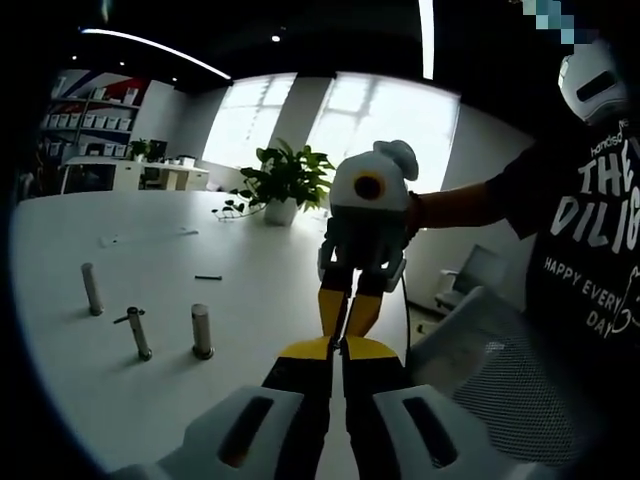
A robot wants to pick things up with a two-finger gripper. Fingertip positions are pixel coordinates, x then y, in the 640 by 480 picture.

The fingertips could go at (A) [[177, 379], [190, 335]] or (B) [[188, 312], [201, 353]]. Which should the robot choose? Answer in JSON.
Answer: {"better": "B", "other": "finger_hits_object"}

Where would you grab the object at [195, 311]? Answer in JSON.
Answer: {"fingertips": [[176, 331], [225, 331]]}

